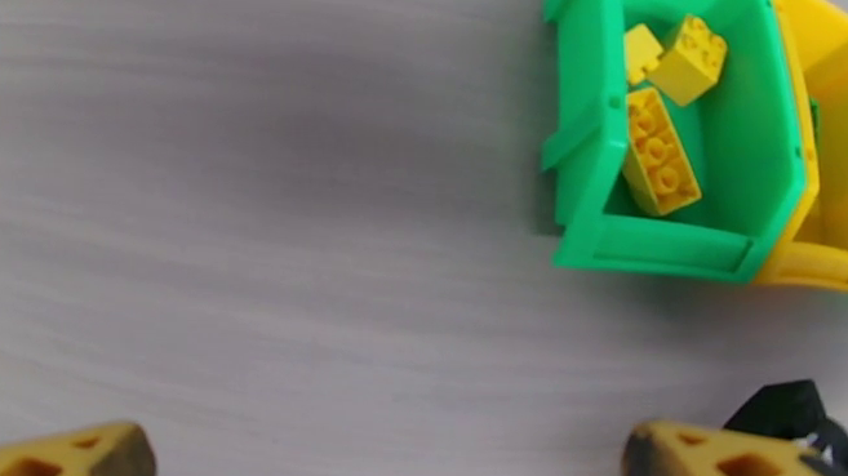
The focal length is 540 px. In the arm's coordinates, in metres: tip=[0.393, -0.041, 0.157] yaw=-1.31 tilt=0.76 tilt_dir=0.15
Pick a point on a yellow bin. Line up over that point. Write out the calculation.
Yellow bin: pixel (820, 250)
Spot straight below the gripper: (343, 399)
Gap right in the picture ≈ 0.262 m
Gap up in the picture ≈ 0.057 m
Picture right, in the arm's axes = (cos(yaw), sin(yaw)) = (cos(-1.31), sin(-1.31)) = (0.258, -0.966)
Picture up, in the arm's axes = (-sin(yaw), cos(yaw)) = (0.966, 0.258)
Move = gap right · picture right + gap up · picture up = 0.262 · (0.258, -0.966) + 0.057 · (0.966, 0.258) = (0.123, -0.238) m
Goal = tip + move = (0.393, -0.041) + (0.123, -0.238) = (0.516, -0.279) m
Length of the move = √(0.123² + (-0.238)²) = 0.268 m
Lined up already (within 0.02 m)? 0.268 ≥ 0.02, so no
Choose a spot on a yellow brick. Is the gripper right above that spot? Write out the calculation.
Yellow brick: pixel (687, 70)
Spot straight below the gripper: (343, 399)
Gap right in the picture ≈ 0.182 m
Gap up in the picture ≈ 0.163 m
Picture right, in the arm's axes = (cos(yaw), sin(yaw)) = (cos(-1.31), sin(-1.31)) = (0.258, -0.966)
Picture up, in the arm's axes = (-sin(yaw), cos(yaw)) = (0.966, 0.258)
Move = gap right · picture right + gap up · picture up = 0.182 · (0.258, -0.966) + 0.163 · (0.966, 0.258) = (0.204, -0.134) m
Goal = tip + move = (0.393, -0.041) + (0.204, -0.134) = (0.597, -0.175) m
Length of the move = √(0.204² + (-0.134)²) = 0.244 m
Lined up (within 0.02 m)? 0.244 ≥ 0.02, so no
